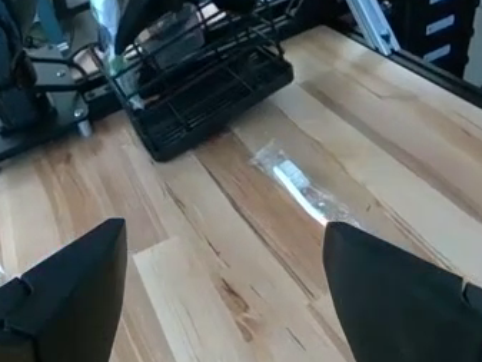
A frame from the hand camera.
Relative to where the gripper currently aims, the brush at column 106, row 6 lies 0.062 m left and 0.052 m up.
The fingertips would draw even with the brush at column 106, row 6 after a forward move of 0.221 m.
